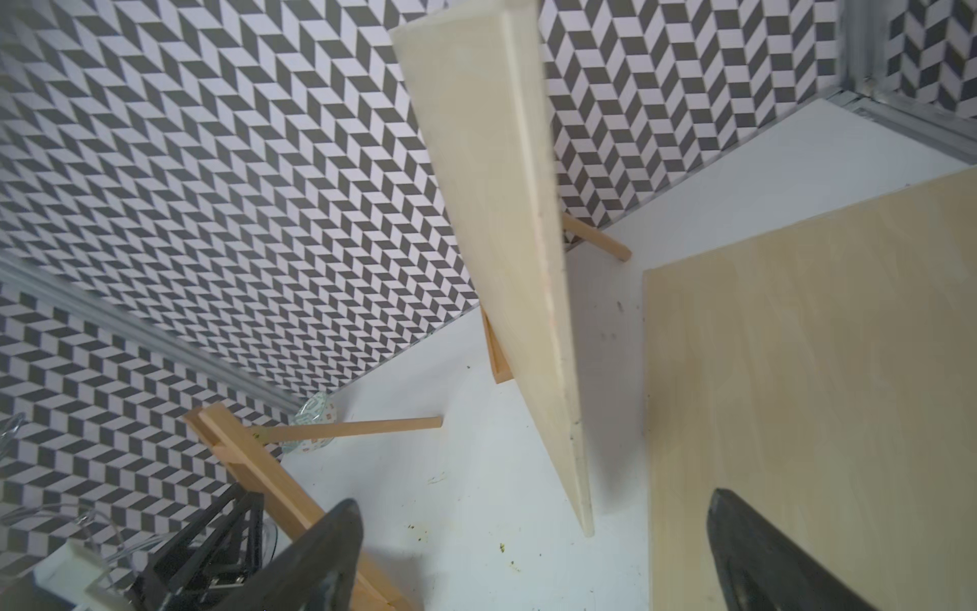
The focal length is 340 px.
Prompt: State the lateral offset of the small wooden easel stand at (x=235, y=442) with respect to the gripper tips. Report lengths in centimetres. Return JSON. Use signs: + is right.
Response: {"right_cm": -21.2}

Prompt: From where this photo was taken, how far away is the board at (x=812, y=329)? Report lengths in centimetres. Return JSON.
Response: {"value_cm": 28.1}

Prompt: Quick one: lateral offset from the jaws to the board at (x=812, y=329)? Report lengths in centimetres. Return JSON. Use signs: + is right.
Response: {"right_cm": 25.2}

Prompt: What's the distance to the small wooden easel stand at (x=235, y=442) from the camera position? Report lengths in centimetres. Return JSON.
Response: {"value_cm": 26.7}

